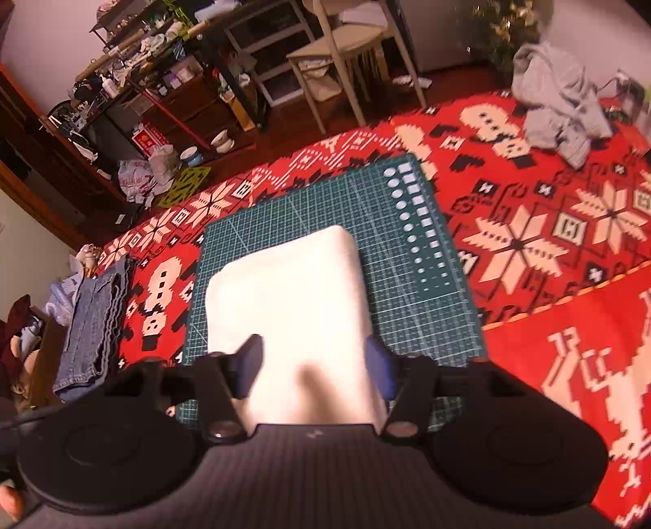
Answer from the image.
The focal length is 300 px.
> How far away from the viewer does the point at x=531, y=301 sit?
Maybe 19.6 centimetres.
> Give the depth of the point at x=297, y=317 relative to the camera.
The depth is 22.4 centimetres.
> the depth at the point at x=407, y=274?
Roughly 25.7 centimetres.
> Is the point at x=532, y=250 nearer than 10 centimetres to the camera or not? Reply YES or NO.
NO
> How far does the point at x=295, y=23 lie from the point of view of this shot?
Approximately 135.3 centimetres.
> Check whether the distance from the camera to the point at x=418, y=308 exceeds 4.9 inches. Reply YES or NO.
YES
